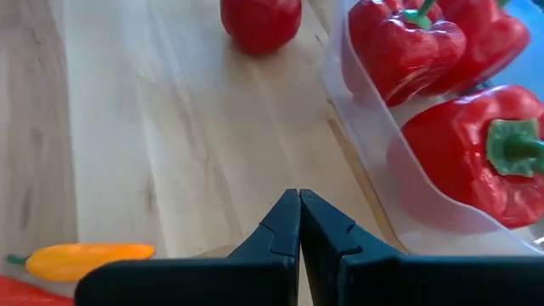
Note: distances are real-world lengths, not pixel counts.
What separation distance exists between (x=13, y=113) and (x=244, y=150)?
15.4cm

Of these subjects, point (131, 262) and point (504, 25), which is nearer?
point (131, 262)

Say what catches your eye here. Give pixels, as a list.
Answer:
- clear bin [373, 170]

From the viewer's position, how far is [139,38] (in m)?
0.227

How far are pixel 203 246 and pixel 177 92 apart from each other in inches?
4.61

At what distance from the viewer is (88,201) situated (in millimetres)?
164

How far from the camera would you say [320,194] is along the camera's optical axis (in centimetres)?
19.3

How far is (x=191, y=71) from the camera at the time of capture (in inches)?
8.71

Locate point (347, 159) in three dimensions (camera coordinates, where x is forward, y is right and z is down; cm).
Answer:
(21.0, 5.4, 0.4)

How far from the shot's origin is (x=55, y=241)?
5.97 inches

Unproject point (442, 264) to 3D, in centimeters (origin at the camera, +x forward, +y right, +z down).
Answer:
(3.5, 2.1, 1.4)

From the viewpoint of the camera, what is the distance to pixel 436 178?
0.455ft

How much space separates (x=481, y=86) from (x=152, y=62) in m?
0.258

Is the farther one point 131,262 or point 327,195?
point 327,195

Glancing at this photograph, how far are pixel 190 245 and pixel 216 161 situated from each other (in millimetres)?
57

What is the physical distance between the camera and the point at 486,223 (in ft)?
0.380

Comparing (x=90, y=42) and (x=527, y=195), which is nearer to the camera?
(x=527, y=195)

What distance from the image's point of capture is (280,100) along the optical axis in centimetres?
22.4
